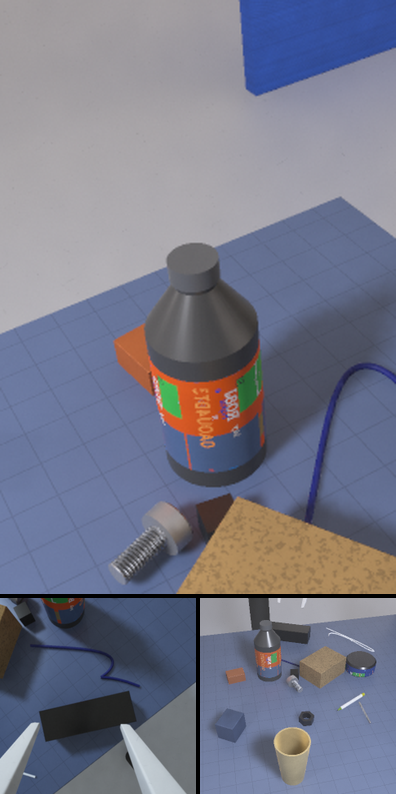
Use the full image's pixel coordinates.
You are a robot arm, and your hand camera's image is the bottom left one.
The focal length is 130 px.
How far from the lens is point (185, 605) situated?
0.27 m

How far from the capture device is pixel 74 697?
0.23 metres

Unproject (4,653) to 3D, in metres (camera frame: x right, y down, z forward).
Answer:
(-0.157, -0.071, 0.201)

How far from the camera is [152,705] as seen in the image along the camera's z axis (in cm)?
25.0

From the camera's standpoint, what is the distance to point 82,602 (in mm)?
202

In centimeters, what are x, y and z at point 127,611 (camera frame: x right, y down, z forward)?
(5.0, -15.2, 25.3)

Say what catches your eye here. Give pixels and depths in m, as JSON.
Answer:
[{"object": "cube", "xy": [24, 614], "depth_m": 0.207}, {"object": "block", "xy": [87, 716], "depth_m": 0.194}]

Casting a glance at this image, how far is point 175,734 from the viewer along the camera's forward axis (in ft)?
3.13

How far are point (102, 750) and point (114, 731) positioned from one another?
0.124 ft

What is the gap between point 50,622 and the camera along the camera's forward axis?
9.21 inches

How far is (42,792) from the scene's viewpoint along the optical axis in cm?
21.8

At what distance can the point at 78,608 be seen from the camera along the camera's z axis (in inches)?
8.02
